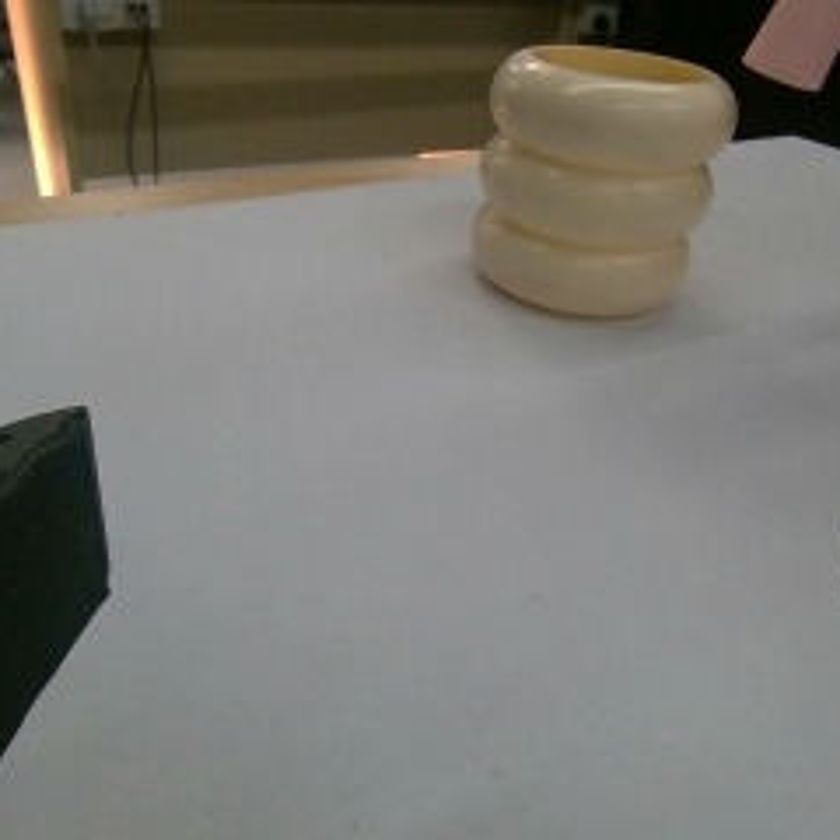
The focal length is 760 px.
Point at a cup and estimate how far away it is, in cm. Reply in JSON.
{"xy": [603, 173], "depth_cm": 30.4}
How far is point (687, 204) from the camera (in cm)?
31.4
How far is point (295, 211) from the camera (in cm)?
42.0
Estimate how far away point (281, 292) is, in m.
0.337
